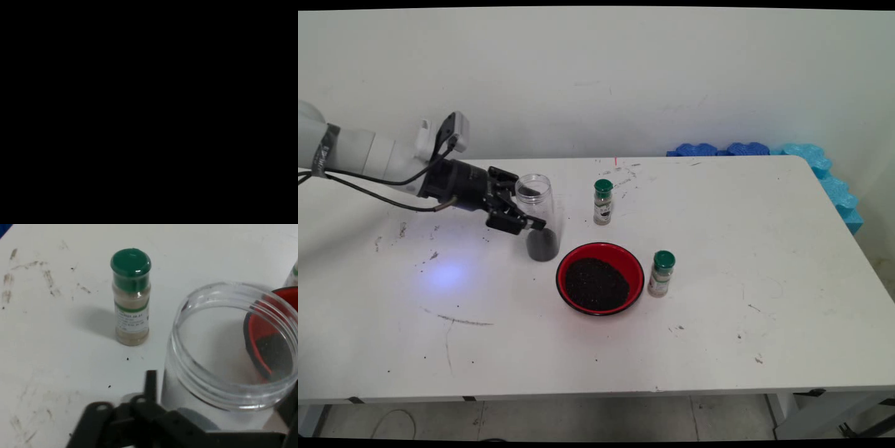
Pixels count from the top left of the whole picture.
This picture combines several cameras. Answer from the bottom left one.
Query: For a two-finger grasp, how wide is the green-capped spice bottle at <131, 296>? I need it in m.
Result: 0.034 m
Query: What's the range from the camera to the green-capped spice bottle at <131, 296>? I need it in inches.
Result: 11.5 in
